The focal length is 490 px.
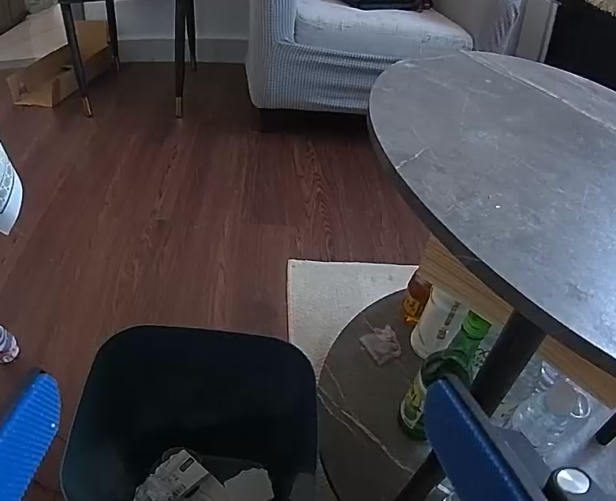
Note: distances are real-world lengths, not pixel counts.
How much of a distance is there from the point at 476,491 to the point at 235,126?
4.453ft

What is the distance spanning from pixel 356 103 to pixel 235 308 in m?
0.670

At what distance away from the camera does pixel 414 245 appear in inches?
41.34

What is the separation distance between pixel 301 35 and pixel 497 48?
1.718 feet

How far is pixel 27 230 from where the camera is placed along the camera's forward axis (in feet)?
3.128

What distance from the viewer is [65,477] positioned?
1.131 ft

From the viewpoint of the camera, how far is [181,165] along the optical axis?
3.909 ft

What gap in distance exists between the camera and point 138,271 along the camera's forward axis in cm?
90.7

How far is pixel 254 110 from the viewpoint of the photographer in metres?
1.451

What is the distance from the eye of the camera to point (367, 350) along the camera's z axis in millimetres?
667

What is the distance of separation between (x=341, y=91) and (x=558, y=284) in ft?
3.505

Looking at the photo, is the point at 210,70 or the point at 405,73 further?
the point at 210,70

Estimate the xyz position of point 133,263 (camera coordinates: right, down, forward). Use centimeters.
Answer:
(-34.6, 2.8, 92.2)

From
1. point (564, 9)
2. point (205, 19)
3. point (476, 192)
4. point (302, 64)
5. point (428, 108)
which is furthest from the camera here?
point (205, 19)

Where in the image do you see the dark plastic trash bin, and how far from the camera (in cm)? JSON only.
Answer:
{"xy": [190, 390], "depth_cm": 54.6}

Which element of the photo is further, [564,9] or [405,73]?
[564,9]

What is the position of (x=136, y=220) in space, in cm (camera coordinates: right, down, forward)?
(-37.5, -6.6, 101.8)

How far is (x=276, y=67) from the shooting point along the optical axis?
3.783 feet
